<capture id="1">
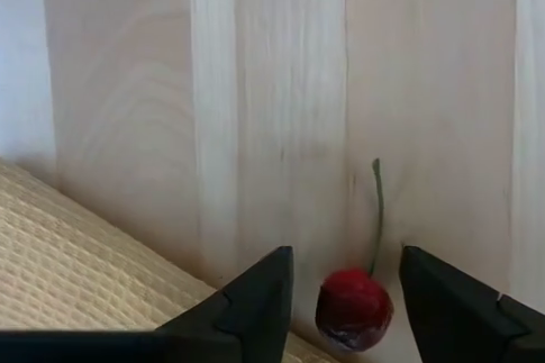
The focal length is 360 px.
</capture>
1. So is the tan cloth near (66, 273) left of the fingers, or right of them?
Left.
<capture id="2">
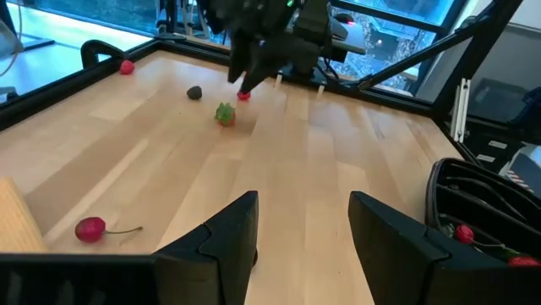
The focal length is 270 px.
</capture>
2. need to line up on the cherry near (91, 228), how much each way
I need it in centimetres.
17cm to the left, then 8cm down.
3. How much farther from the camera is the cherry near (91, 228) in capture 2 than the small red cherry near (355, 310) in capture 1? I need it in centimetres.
14cm.
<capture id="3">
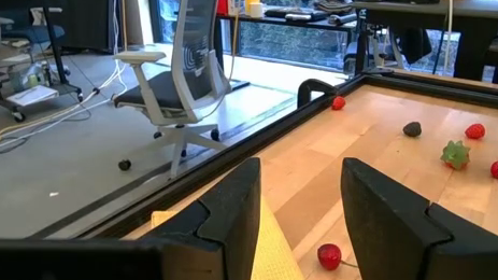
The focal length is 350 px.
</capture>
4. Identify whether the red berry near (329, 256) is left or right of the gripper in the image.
Right.
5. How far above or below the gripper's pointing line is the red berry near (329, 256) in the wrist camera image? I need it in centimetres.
17cm down.
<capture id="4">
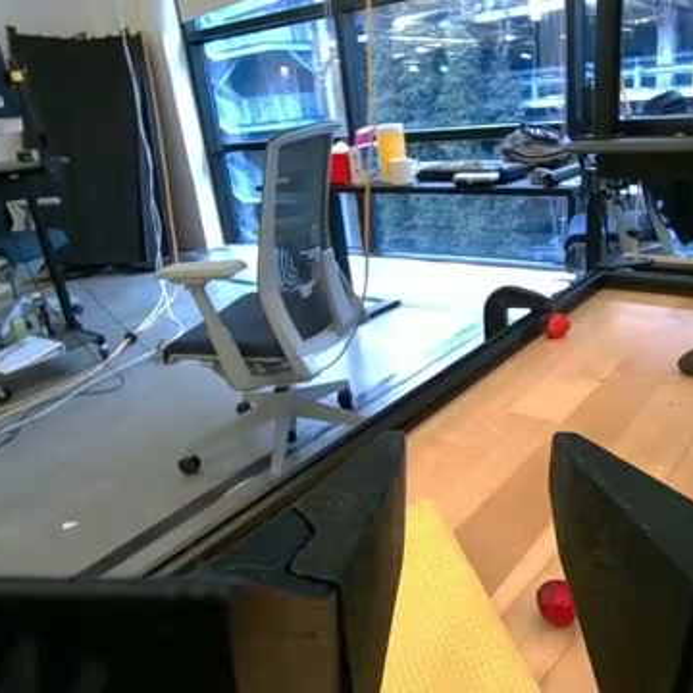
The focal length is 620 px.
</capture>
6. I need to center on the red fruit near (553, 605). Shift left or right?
Right.
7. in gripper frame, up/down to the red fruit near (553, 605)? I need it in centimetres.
17cm down.
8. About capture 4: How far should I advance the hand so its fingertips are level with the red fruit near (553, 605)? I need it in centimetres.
15cm.
